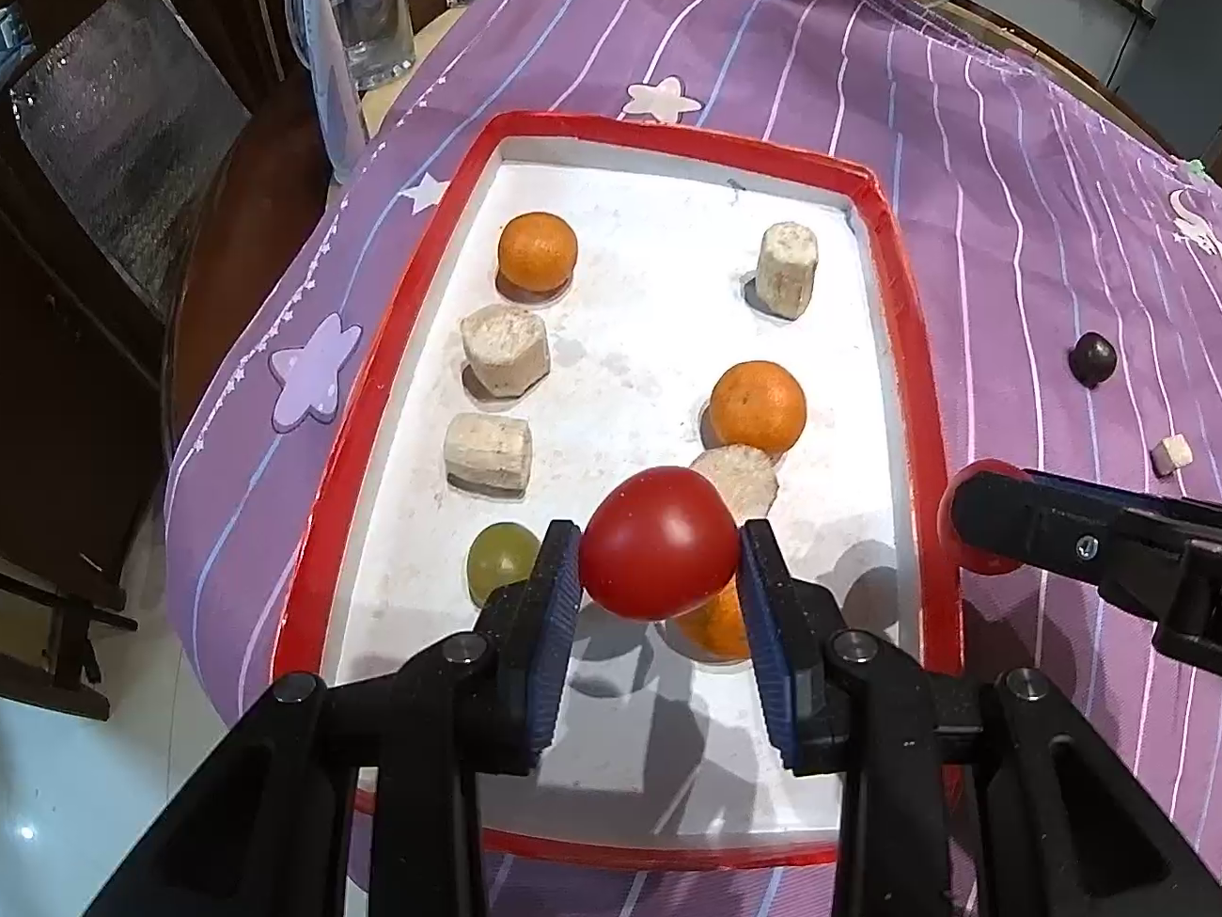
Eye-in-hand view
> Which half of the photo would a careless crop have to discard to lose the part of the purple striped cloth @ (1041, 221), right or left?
Right
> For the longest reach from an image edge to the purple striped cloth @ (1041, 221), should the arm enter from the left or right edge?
Left
